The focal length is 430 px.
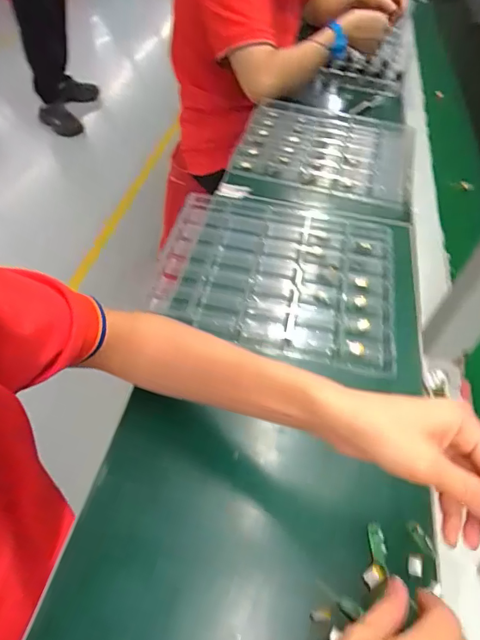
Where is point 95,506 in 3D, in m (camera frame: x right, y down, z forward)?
(-0.129, 0.166, 0.385)

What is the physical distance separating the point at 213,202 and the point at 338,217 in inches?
7.18

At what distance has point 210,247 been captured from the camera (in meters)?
0.581

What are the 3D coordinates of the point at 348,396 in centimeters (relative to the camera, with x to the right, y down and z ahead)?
(7.4, 5.2, 29.4)

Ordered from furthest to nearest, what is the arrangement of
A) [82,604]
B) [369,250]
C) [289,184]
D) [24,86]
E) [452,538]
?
1. [24,86]
2. [289,184]
3. [369,250]
4. [82,604]
5. [452,538]

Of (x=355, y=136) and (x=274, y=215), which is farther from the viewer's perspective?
(x=355, y=136)

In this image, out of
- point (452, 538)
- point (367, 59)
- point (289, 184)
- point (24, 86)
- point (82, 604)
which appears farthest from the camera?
point (24, 86)

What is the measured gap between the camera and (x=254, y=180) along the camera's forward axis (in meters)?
0.697

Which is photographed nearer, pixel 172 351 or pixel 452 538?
pixel 452 538

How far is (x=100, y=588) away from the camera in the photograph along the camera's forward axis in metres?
0.352

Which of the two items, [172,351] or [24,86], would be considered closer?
[172,351]

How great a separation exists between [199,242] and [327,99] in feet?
2.035

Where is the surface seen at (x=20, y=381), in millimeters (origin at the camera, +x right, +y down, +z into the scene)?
(-164, 46, 322)

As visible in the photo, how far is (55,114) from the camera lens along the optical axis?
1.931m

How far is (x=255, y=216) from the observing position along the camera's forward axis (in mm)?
608

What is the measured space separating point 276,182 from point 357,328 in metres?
0.312

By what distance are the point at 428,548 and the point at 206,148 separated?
944mm

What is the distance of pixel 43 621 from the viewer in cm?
33.8

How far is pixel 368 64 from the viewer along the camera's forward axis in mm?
924

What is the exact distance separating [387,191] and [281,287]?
0.264 metres

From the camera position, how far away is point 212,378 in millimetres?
345

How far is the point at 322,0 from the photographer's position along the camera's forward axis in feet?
3.328

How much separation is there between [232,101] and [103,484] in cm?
81.8
